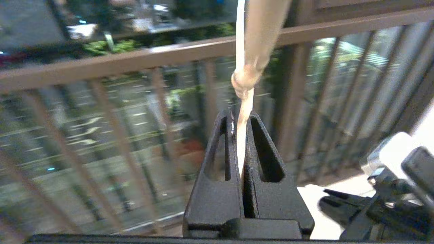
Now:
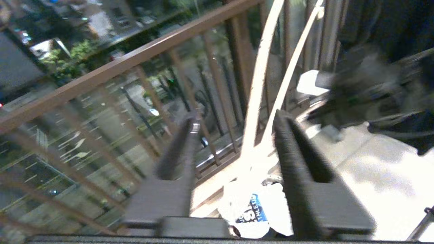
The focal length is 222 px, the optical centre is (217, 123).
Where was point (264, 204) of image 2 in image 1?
out of view
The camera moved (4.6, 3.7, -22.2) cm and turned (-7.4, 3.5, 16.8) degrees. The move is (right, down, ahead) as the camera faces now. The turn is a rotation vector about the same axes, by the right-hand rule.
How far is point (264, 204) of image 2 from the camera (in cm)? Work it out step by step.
Match in image 1: out of view, so can't triangulate
Depth by eye ≈ 96.0 cm
